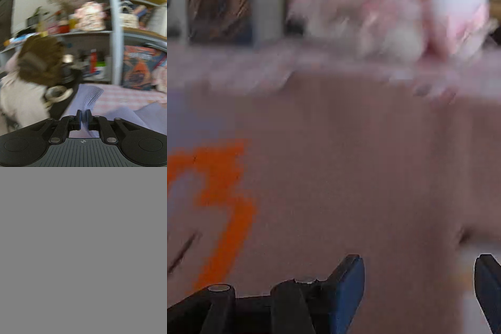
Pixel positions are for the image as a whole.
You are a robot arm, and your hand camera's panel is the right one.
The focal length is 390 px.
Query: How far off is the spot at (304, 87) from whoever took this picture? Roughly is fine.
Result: around 37 centimeters
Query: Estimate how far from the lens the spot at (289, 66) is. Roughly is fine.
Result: around 43 centimeters
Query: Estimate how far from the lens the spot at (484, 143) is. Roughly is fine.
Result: around 28 centimeters
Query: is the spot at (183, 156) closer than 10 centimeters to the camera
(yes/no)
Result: no
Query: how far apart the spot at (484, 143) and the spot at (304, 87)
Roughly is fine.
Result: around 18 centimeters
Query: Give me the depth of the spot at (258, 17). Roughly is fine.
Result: around 46 centimeters
